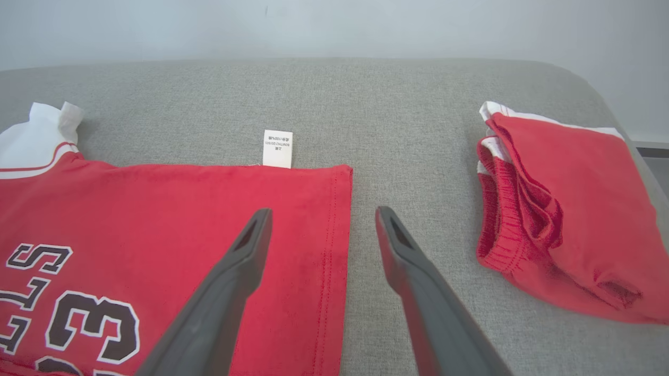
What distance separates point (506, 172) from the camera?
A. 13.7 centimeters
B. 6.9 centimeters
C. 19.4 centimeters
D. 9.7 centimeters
C.
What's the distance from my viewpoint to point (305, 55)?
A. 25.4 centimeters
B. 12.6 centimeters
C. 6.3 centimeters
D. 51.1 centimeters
D.
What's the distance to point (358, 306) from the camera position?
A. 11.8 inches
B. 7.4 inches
B.
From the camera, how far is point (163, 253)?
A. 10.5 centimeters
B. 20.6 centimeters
B.
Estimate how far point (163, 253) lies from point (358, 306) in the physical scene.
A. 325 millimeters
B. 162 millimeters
B.
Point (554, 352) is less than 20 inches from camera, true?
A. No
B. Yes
B.
